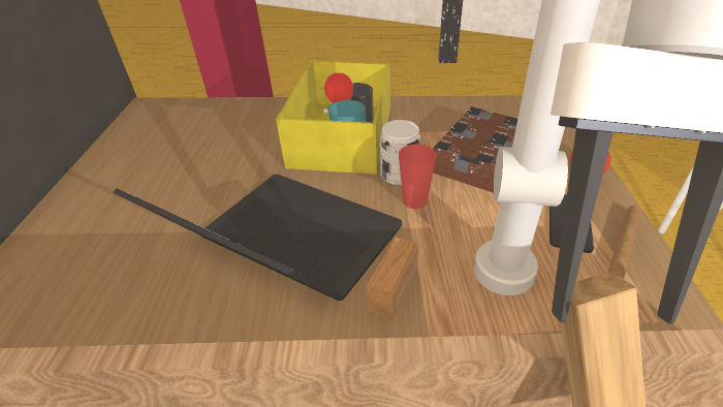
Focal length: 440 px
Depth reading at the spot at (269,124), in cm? 111.8 cm.
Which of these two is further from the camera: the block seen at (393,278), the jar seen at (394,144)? The jar.
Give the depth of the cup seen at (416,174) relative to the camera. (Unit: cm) 78.3 cm.
